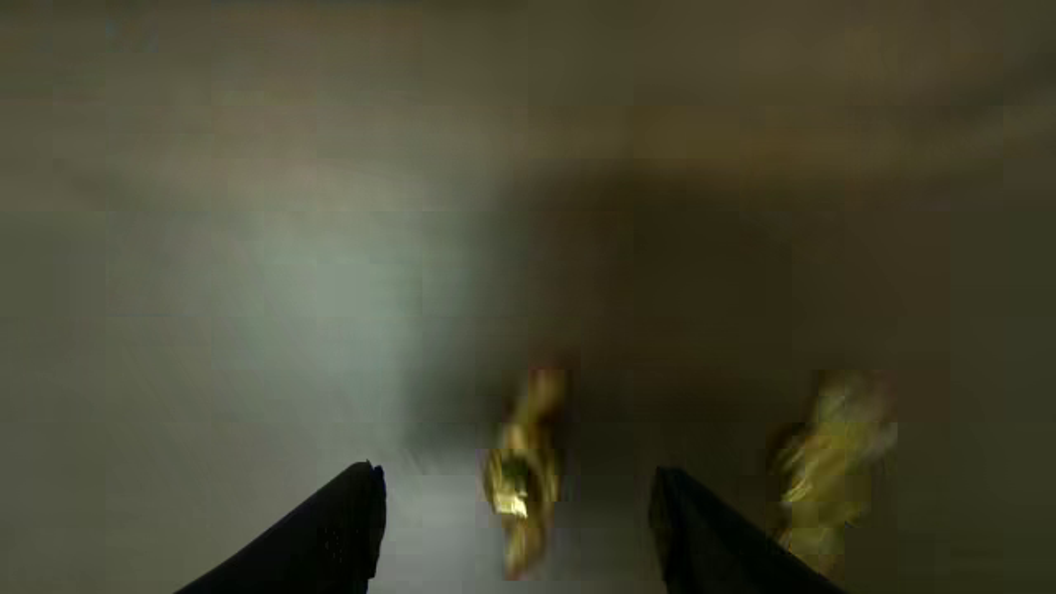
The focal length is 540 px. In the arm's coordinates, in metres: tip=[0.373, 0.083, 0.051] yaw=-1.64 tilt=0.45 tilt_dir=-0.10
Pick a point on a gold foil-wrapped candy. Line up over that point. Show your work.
Gold foil-wrapped candy: pixel (522, 479)
Spot straight below the gripper: (525, 397)
Gap right in the picture ≈ -0.001 m
Gap up in the picture ≈ -0.021 m
Picture right, in the arm's axes = (cos(yaw), sin(yaw)) = (cos(-1.64), sin(-1.64)) = (-0.069, -0.998)
Picture up, in the arm's axes = (-sin(yaw), cos(yaw)) = (0.998, -0.069)
Move = gap right * picture right + gap up * picture up = -0.001 * (-0.069, -0.998) + (-0.021) * (0.998, -0.069) = (-0.021, 0.002) m
Target = tip + move = (0.373, 0.083) + (-0.021, 0.002) = (0.352, 0.085) m
Distance to move = sqrt((-0.021)^2 + 0.002^2) = 0.021 m
Already lined up (within 0.02 m)? 0.021 >= 0.02, so no
